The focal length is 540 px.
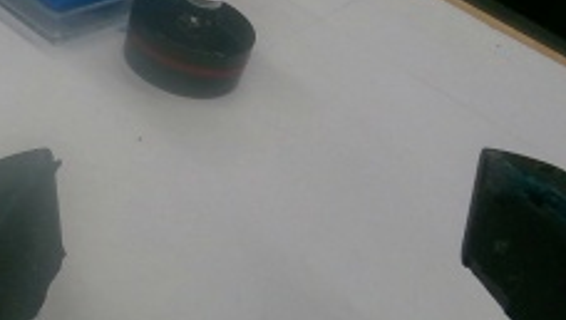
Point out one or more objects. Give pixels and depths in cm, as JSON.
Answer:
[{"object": "stamp", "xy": [192, 21], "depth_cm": 20.8}]

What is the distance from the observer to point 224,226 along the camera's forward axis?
0.172 metres

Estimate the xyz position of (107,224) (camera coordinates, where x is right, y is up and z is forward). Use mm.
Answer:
(-52, -19, 154)

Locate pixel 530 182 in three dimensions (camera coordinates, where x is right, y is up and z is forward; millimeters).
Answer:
(37, -3, 87)

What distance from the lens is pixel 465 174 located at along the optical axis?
0.253 m

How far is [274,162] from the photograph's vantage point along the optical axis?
0.206m

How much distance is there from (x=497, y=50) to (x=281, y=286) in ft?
0.959

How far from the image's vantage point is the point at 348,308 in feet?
0.549

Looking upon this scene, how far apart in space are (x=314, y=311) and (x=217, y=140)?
75 millimetres

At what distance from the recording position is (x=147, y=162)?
180mm

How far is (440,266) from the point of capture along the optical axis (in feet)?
0.655

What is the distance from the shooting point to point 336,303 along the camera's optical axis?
6.57 inches

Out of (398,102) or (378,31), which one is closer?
(398,102)

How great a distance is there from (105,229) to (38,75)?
75 millimetres

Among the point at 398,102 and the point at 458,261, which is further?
the point at 398,102

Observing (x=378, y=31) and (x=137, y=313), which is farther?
(x=378, y=31)

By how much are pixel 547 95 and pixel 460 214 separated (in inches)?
6.97

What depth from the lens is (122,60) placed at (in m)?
0.217
